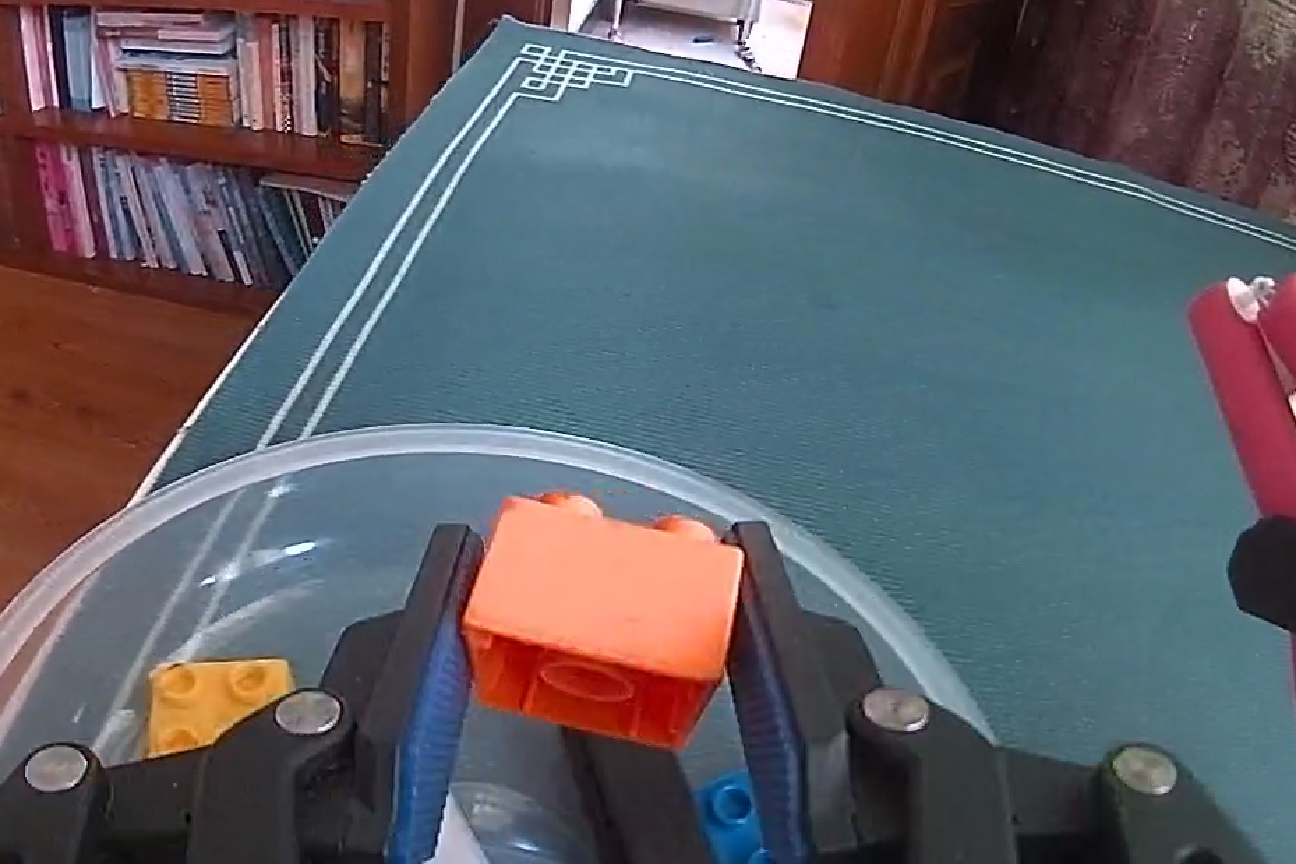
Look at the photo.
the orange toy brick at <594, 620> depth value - 0.097 m
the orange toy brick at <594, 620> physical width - 0.031 m
